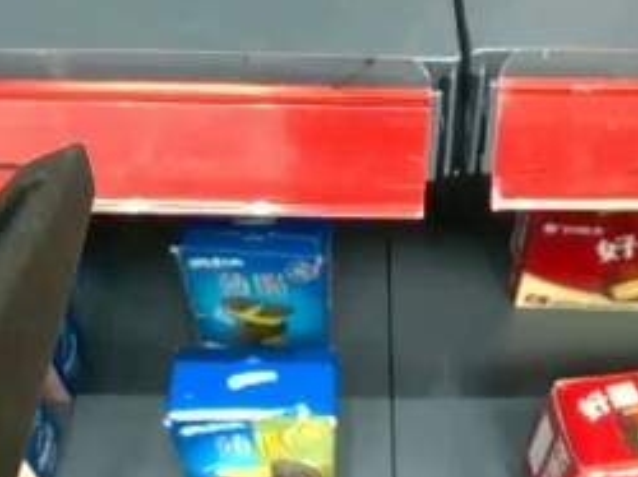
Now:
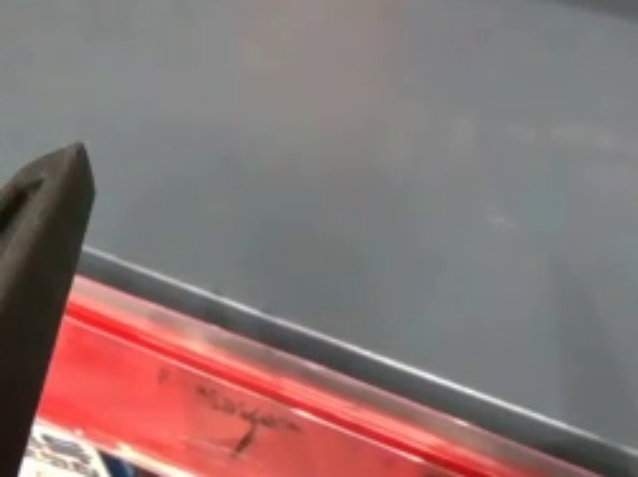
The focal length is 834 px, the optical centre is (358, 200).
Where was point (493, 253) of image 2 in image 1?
out of view
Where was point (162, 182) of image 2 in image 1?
out of view
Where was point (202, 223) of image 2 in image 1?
out of view
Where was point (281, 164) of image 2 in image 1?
out of view
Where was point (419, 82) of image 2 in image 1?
out of view
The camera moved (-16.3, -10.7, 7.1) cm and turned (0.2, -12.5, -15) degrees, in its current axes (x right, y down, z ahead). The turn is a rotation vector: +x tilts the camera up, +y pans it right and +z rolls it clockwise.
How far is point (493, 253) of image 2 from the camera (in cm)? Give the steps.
In image 1: out of view, so can't triangulate
Depth by eye ≈ 21.0 cm
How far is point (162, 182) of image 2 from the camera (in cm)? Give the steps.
In image 1: out of view, so can't triangulate
Depth by eye ≈ 22.2 cm
